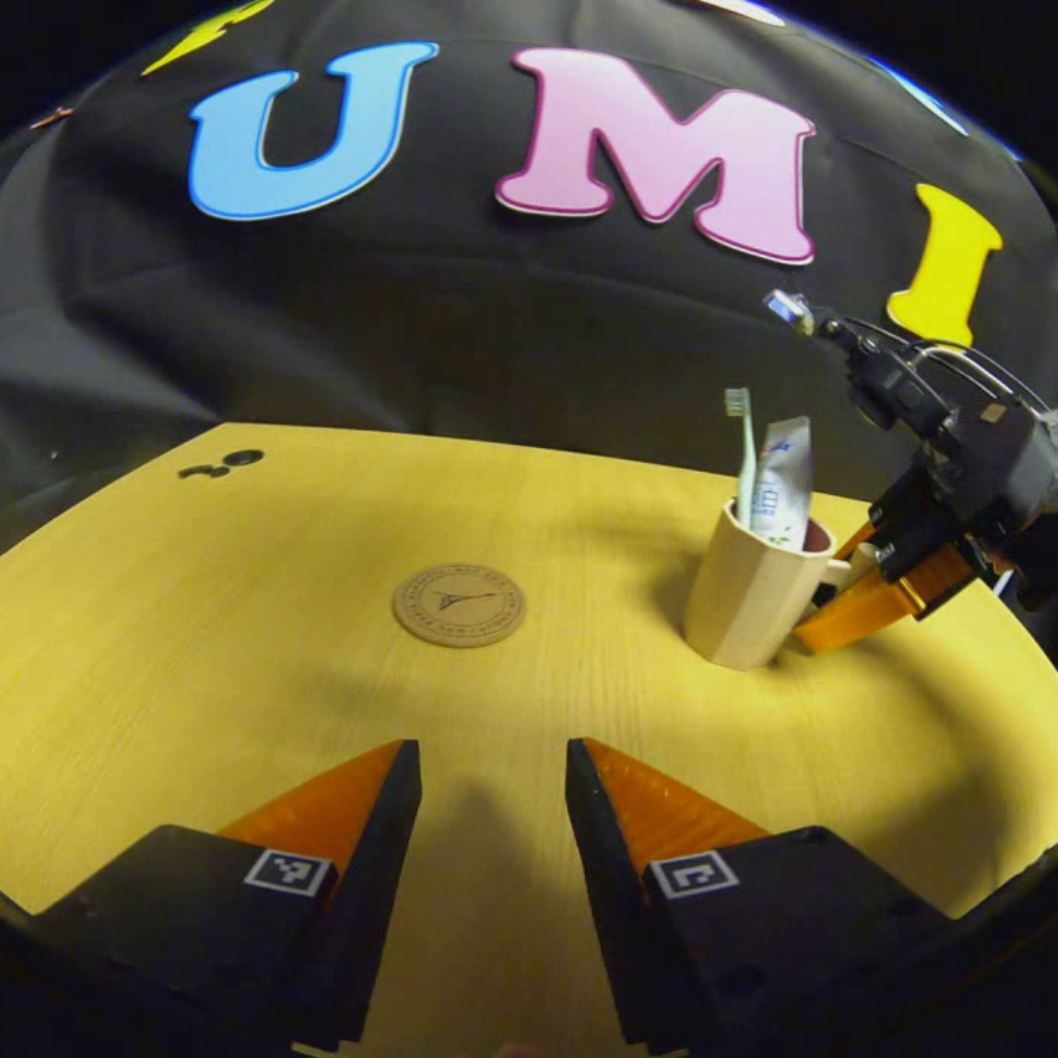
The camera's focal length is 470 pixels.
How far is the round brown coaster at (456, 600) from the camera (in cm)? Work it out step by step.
True size ≈ 8.9 cm
Edge pixels: (394, 606), (523, 606)
Apparent size = 523 − 394 = 129 px
Depth = focal length × true size ÷ apparent size = 470 × 8.9 ÷ 129 = 32.4 cm
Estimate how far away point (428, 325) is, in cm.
49.2
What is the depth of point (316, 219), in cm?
38.6
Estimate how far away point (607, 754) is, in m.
0.13
